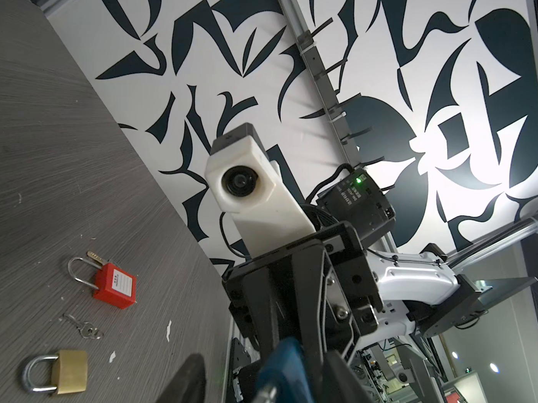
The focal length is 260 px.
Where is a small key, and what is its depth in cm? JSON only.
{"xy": [88, 332], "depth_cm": 27.9}
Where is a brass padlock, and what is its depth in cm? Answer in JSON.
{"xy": [70, 360], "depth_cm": 24.1}
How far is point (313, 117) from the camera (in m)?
0.643
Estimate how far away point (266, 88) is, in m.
0.618
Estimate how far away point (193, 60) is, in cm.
59.2
